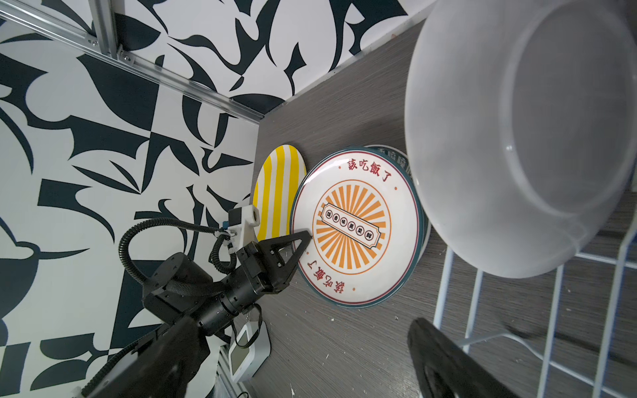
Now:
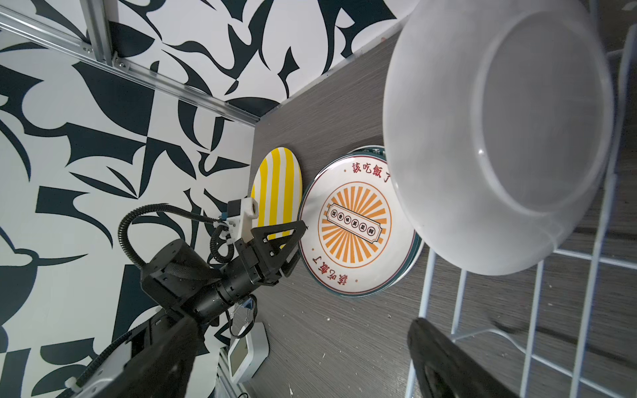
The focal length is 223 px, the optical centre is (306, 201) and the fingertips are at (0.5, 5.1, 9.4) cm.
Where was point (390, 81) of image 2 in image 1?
[413, 76]
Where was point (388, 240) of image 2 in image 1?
[387, 246]
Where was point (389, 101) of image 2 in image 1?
[410, 97]
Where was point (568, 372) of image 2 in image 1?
[587, 380]
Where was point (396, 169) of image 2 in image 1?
[417, 167]
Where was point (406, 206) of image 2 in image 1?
[427, 204]
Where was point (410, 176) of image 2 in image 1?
[431, 174]
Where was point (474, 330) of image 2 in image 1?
[486, 334]
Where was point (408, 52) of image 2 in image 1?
[431, 46]
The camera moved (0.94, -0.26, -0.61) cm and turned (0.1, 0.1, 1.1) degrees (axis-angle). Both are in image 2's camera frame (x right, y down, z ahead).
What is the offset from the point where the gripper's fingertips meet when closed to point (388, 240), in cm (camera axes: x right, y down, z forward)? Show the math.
In image 1: (387, 246)
Lens distortion: small
Without the rotation = (387, 246) rotated by (-0.1, -0.1, -1.1) degrees = (387, 245)
Parallax in y = 245 − 240 = 5 px, too small to triangulate
Depth by eye ≈ 30.4 cm
Right of the camera ≈ 11.1 cm
Down from the camera ≈ 5.0 cm
From the fingertips = (right, down, depth) − fingertips = (11.1, 5.0, 30.4) − (0.5, 5.1, 9.4) = (10.6, -0.1, 21.0) cm
Between the fingers? no
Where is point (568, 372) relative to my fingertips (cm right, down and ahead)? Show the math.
In image 1: (587, 380)
Lens distortion: small
Without the rotation = (587, 380) rotated by (-0.1, -0.1, -1.1) degrees = (590, 375)
Parallax in x = 590 − 568 = 22 px
Pixels from centre = 590 − 306 = 284 px
Depth = (focal length × move right − pixels from centre × move ahead) ÷ parallax = (223 × 0.94 − 284 × (-0.61)) ÷ 22 = (209.62 − (-173.24)) ÷ 22 = 382.86 ÷ 22 = 17.4 cm
Right of the camera ≈ 20.4 cm
Down from the camera ≈ 12.5 cm
From the fingertips = (right, down, depth) − fingertips = (20.4, 12.5, 17.4) − (0.5, 5.1, 9.4) = (19.9, 7.4, 8.0) cm
Between the fingers? no
